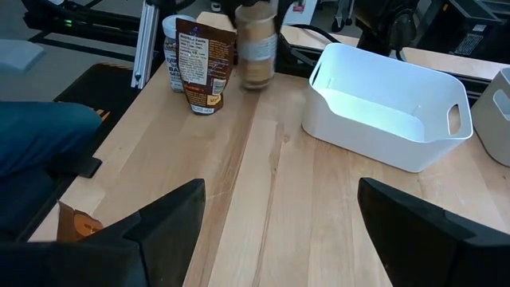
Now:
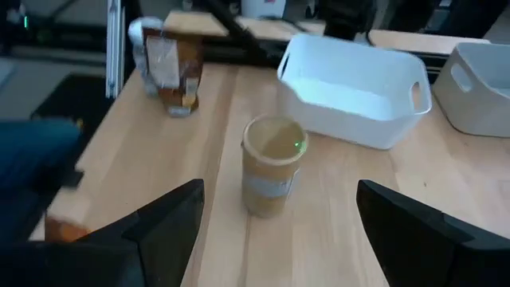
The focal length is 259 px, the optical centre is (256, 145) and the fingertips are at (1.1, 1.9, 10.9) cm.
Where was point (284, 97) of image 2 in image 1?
[313, 106]
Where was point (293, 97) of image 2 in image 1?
[323, 107]
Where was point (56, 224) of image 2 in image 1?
[71, 212]
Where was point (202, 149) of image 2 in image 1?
[222, 150]
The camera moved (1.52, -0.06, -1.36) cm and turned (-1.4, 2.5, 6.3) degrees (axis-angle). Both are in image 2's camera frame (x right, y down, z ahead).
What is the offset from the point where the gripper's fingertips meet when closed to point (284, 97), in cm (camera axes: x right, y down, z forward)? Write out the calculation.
In image 1: (313, 106)
Lens distortion: small, but the point shifts too little to triangulate reliably
Depth ≈ 35.0 cm
Right of the camera = (x - centre x) * depth / focal length = (284 - 256) * 35.0 / 259 = 3.8 cm
Down from the camera = (y - centre y) * depth / focal length = (97 - 145) * 35.0 / 259 = -6.5 cm
Offset = (right, down, depth) - fingertips = (3.8, -6.5, 35.0) - (1.1, 1.9, 10.9) = (2.7, -8.4, 24.1) cm
Between the fingers? no
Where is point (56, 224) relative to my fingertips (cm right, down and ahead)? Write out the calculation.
In image 1: (71, 212)
Lens distortion: small
Corrected for the turn = (71, 212) rotated by (1.4, -2.5, -6.3) degrees = (63, 228)
Parallax in x = 63 - 56 = 7 px, too small to triangulate
Depth ≈ 16.4 cm
Right of the camera ≈ -12.8 cm
Down from the camera ≈ 5.1 cm
Offset = (right, down, depth) - fingertips = (-12.8, 5.1, 16.4) - (1.1, 1.9, 10.9) = (-13.9, 3.2, 5.5) cm
Between the fingers? no
